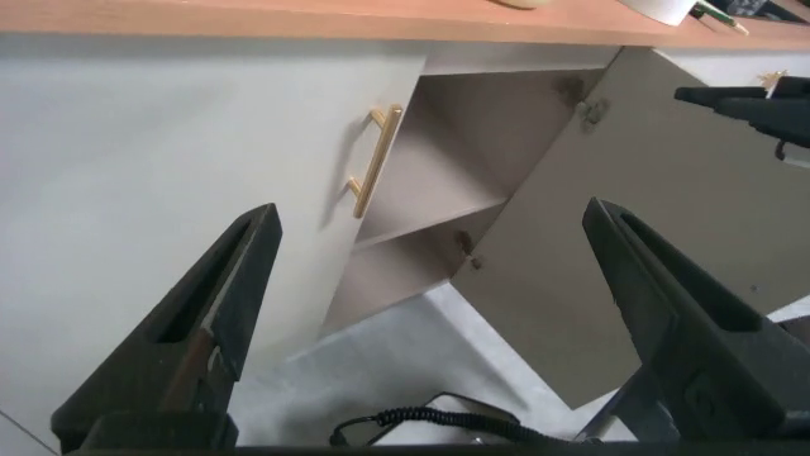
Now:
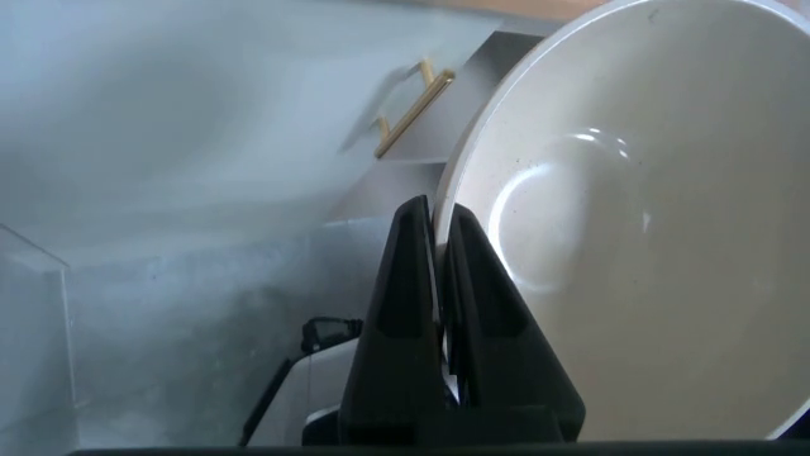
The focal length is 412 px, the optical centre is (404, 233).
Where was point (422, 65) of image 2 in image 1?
[372, 114]
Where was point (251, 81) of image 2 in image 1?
[232, 155]
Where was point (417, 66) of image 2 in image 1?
[368, 116]
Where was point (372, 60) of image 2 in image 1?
[330, 114]
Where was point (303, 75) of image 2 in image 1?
[275, 141]
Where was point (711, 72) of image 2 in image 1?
out of view
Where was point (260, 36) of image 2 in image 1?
[234, 102]
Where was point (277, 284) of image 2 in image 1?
[292, 416]
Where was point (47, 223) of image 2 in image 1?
[43, 386]
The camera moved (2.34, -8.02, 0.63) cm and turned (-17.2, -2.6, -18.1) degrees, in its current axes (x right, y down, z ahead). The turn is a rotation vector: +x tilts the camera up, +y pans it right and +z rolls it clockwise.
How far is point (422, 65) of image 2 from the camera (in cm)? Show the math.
Match in image 1: (372, 114)
Lens distortion: small
Without the rotation = (372, 114) rotated by (17.2, 2.6, 18.1) degrees = (453, -37)
Parallax in y = -37 - 65 = -102 px
Pixels from centre = -37 - 233 = -270 px
Depth = (focal length * move down - pixels from centre * move ahead) / parallax = (412 * (-8.02) - (-270) * 0.63) / (-102) = (-3304.24 - (-170.1)) / (-102) = -3134.14 / (-102) = 30.7 cm
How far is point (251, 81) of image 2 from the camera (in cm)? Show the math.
Match in image 1: (232, 155)
Lens distortion: small
Without the rotation = (232, 155) rotated by (17.2, 2.6, 18.1) degrees = (290, -36)
Parallax in y = -36 - 81 = -117 px
Pixels from centre = -36 - 233 = -269 px
Depth = (focal length * move down - pixels from centre * move ahead) / parallax = (412 * (-8.02) - (-269) * 0.63) / (-117) = (-3304.24 - (-169.47)) / (-117) = -3134.77 / (-117) = 26.8 cm
